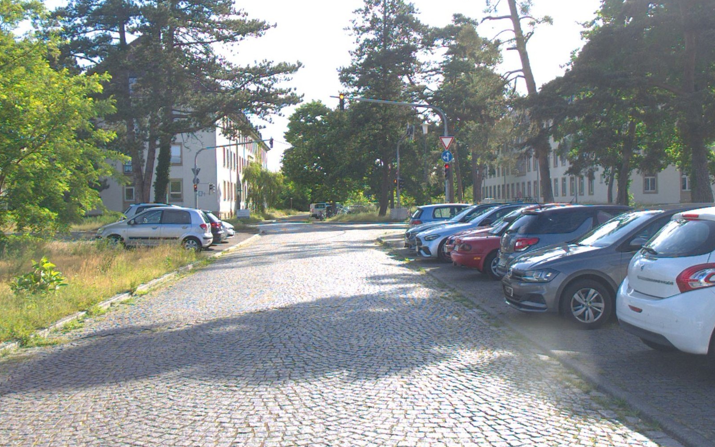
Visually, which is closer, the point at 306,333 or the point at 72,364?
the point at 72,364

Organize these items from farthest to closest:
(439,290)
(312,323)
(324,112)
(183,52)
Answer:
1. (324,112)
2. (183,52)
3. (439,290)
4. (312,323)

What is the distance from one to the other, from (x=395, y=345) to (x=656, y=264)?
278 centimetres

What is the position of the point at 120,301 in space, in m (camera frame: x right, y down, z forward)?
(-4.09, 1.28, 12.34)

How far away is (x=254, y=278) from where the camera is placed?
15016 millimetres

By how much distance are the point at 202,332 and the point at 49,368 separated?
203 centimetres

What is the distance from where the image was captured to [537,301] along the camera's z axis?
29.9 feet

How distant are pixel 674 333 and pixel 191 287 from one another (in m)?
9.85

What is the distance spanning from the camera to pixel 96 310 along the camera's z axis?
36.0 ft

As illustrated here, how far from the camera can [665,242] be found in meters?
6.98

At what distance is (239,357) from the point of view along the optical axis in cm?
725

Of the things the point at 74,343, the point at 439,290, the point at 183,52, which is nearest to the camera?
the point at 74,343

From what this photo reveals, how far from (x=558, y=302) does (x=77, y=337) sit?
19.7 ft

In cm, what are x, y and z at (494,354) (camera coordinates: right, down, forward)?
(143, 130, 752)

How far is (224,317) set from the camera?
10009 mm

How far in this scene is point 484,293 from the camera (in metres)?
12.7

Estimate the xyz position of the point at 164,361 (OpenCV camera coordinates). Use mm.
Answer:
(-1932, 1310, 7178)

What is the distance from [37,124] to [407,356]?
60.2 ft

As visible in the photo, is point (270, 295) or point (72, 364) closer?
point (72, 364)

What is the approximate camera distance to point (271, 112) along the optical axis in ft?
148

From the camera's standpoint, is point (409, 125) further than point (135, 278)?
Yes

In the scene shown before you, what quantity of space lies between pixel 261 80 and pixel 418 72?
20.9 m

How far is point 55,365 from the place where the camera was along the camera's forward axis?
7.25 meters
